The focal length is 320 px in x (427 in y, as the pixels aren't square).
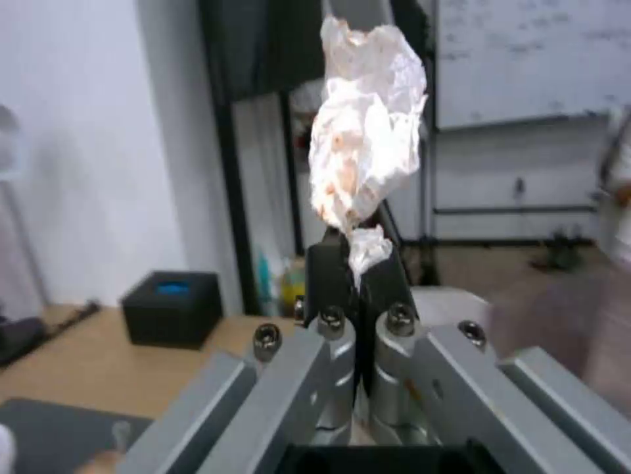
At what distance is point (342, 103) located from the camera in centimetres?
12.8

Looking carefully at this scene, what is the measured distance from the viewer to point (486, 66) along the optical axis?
2.300 m

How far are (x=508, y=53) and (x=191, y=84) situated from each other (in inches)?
91.15

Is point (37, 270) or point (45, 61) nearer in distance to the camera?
point (45, 61)

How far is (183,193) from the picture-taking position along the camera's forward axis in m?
0.829

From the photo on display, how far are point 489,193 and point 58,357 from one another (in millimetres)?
2934

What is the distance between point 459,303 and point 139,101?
2.483 ft

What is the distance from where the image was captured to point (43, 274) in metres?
0.999

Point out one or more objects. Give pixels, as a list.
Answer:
- crumpled tissue [365,141]

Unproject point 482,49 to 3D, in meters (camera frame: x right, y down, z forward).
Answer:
(1.205, -1.011, 2.281)

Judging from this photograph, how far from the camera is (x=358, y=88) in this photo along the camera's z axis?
0.128 m

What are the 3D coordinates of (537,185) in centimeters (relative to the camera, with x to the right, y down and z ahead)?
(184.8, -32.5, 262.3)

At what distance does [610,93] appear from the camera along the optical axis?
220.8 cm

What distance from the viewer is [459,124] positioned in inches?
95.37

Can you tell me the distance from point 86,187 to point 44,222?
0.203 meters

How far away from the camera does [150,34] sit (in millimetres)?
714

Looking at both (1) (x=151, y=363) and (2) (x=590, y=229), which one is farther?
(2) (x=590, y=229)

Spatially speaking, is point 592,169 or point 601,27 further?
point 592,169
